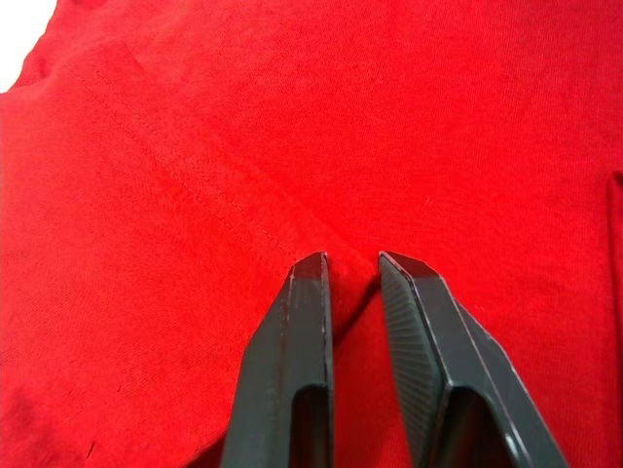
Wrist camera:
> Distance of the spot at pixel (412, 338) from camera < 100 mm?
yes
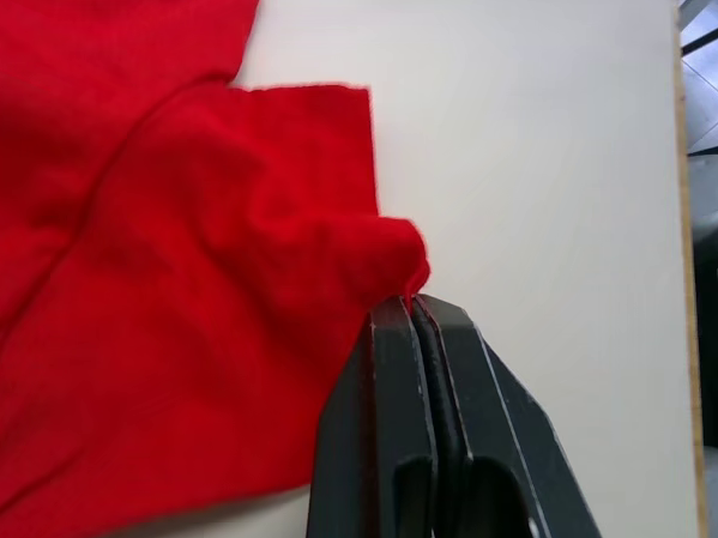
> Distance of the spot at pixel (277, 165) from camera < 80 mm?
no
